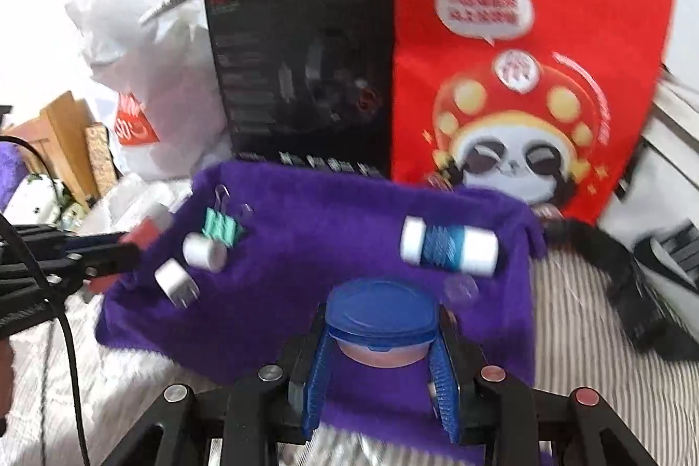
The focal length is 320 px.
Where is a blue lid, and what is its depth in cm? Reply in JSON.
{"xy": [381, 314], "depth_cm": 9.9}
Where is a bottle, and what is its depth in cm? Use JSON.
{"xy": [447, 246], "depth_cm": 24.5}
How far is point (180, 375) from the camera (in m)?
0.196
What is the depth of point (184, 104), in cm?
29.7
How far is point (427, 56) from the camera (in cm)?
22.9
